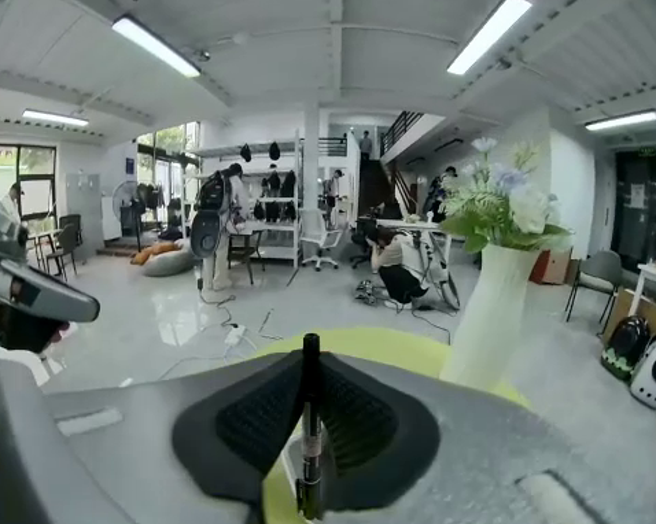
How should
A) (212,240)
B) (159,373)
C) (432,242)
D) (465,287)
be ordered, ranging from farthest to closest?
(465,287)
(212,240)
(432,242)
(159,373)

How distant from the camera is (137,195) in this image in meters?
4.36

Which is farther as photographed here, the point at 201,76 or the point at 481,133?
the point at 481,133

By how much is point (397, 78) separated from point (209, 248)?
338.1 cm

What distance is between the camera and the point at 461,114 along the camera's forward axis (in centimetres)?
280.6

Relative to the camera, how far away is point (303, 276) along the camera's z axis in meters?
2.68

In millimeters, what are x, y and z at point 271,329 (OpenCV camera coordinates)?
(-426, 519, 1500)

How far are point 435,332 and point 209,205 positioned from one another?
2.42 metres

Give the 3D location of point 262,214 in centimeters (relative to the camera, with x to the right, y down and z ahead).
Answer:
(-92.3, -67.4, 281.3)

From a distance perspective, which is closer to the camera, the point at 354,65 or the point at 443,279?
the point at 443,279

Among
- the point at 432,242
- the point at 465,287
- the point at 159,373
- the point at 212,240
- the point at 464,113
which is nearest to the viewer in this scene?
the point at 159,373

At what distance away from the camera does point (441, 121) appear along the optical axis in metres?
3.23

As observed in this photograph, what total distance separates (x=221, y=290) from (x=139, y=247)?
2.35 meters

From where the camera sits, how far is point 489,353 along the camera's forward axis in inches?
9.04

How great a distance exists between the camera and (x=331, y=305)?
1947mm

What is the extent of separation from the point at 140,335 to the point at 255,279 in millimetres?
1445

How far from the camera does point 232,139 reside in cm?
633.0

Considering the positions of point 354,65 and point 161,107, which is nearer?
point 354,65

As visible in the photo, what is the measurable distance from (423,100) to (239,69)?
2.85m

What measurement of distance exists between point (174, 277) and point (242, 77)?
3.02 meters

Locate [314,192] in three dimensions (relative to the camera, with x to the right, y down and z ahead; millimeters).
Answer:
(-200, -1107, 3203)

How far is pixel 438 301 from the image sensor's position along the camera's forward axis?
204.7 centimetres

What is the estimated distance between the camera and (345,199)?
17.344ft
